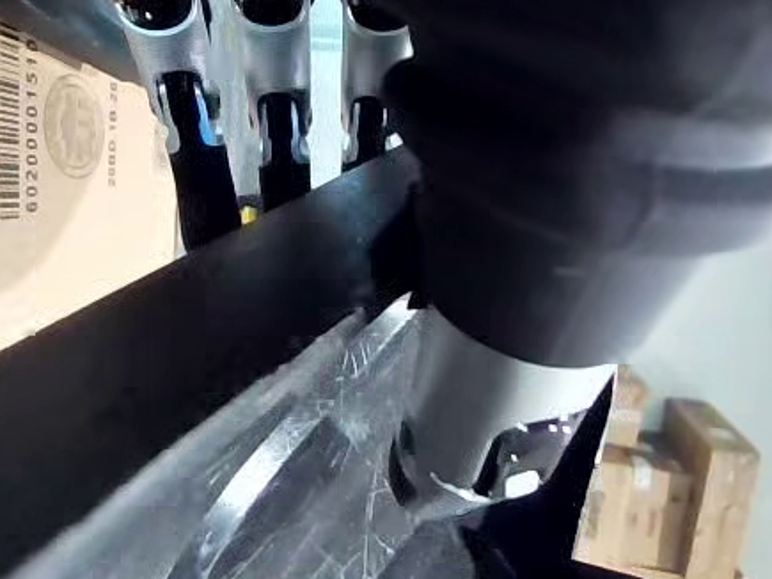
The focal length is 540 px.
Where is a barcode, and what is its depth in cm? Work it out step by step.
Position in the image: (7, 38)
Edges: (8, 25), (8, 219)
Apparent span = 219 − 25 = 194 px
Real span ≈ 9.7 cm
Depth = focal length × real span / apparent span = 540 × 9.7 / 194 = 27.0 cm
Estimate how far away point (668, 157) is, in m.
0.062
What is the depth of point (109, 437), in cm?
7.0
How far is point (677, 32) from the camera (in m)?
0.052
